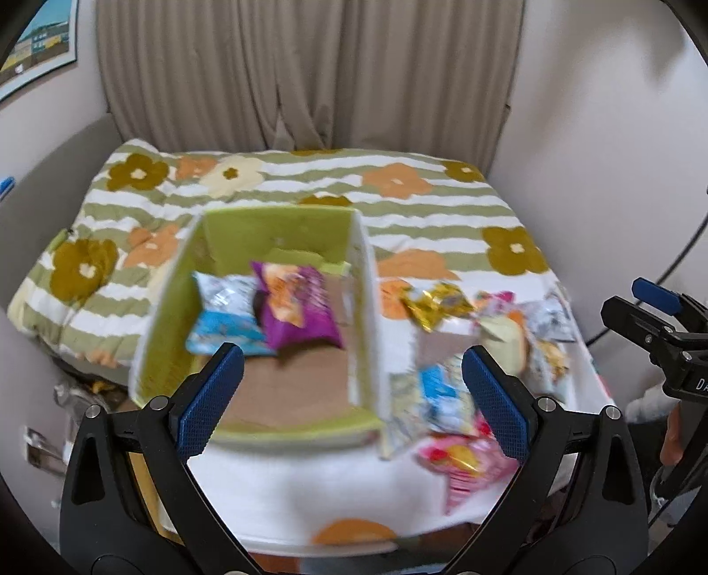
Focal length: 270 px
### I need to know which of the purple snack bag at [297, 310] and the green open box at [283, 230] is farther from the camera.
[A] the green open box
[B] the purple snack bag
A

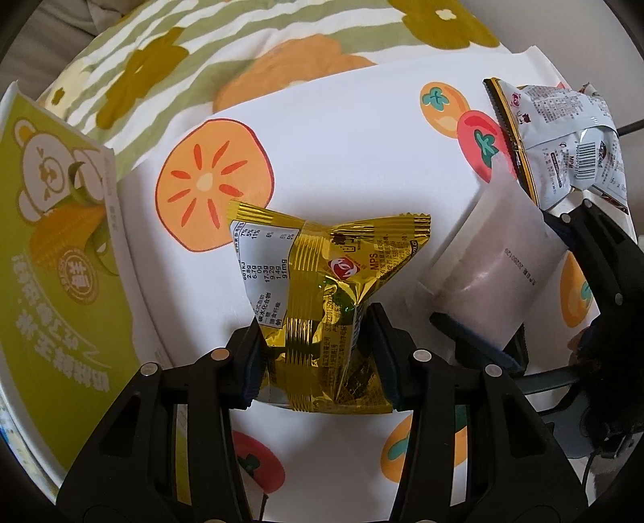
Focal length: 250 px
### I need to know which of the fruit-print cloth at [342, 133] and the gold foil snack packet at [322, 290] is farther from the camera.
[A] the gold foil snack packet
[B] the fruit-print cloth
B

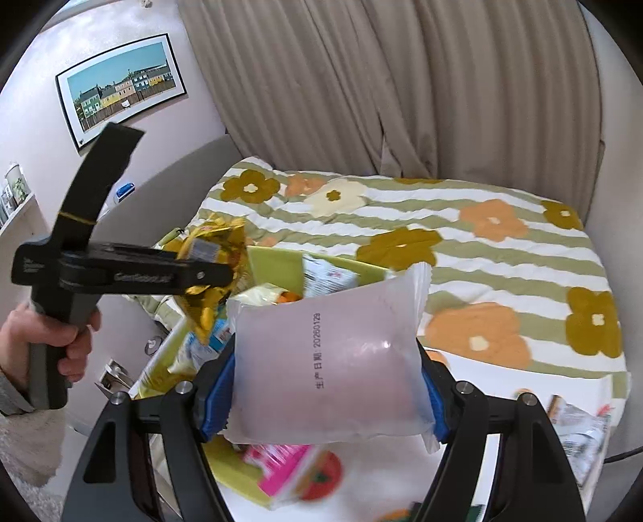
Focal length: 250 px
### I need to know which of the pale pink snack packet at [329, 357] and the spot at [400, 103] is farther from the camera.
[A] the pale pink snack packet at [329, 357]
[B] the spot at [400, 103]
B

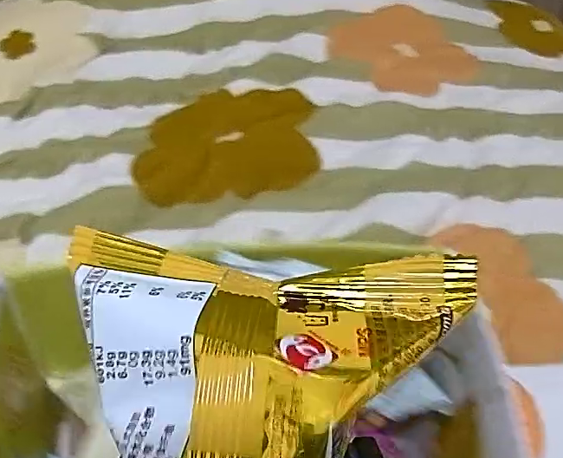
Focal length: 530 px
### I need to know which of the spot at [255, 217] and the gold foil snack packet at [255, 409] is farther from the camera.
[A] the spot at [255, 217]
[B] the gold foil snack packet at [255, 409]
A

